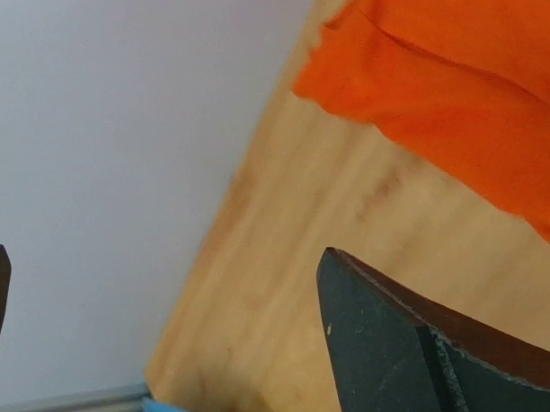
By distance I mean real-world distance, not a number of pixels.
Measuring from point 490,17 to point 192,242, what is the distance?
315mm

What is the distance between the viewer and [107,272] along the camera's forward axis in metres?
0.51

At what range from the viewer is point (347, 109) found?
1.231 feet

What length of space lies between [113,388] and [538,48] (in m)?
0.53

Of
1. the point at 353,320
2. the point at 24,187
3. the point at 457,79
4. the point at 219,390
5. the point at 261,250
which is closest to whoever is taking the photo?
the point at 353,320

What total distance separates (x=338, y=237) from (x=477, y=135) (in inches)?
4.77

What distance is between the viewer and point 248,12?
1.329ft

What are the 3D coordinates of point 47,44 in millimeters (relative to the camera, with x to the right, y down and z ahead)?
(-142, -101, 344)

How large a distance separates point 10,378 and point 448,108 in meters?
0.46

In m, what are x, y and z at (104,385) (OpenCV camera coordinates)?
(-0.187, 0.198, 0.622)

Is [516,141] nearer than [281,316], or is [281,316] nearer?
[516,141]

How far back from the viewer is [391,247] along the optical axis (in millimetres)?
371

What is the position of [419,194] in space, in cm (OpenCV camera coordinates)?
(8.0, -0.7, 35.6)

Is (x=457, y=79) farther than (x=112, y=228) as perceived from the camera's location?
No

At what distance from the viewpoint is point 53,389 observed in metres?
0.58

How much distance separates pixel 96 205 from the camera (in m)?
0.45

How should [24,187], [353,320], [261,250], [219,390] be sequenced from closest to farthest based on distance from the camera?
[353,320] < [24,187] < [261,250] < [219,390]

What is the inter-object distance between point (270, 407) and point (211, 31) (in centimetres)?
28.6

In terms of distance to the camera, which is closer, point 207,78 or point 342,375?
point 342,375

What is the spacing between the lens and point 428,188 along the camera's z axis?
1.149 ft

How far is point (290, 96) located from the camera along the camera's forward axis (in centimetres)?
44.2

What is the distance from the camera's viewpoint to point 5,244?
428mm

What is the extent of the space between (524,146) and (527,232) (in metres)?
0.04
